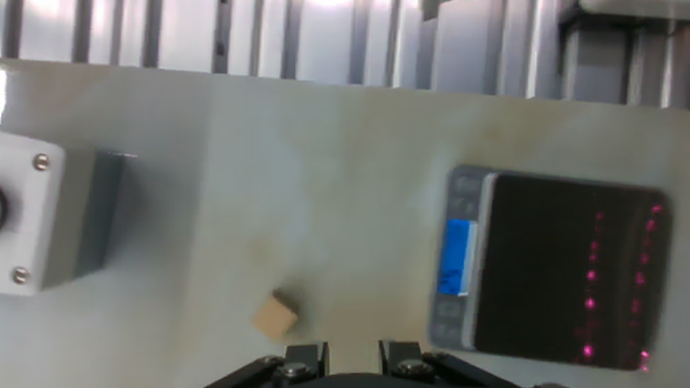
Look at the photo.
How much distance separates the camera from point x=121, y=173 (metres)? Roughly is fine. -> I'd estimate 0.36 m.
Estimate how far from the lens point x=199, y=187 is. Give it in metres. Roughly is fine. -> Depth: 0.36 m.
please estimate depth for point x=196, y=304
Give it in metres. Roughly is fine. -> Roughly 0.37 m from the viewpoint.
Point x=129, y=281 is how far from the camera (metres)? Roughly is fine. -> The camera is 0.37 m from point x=129, y=281.
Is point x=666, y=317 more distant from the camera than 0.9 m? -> no
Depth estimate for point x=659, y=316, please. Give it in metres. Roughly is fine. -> Estimated at 0.36 m.
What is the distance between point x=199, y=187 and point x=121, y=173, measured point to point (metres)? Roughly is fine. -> Estimated: 0.05 m.
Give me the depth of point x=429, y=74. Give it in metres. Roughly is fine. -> It's 0.36 m away.
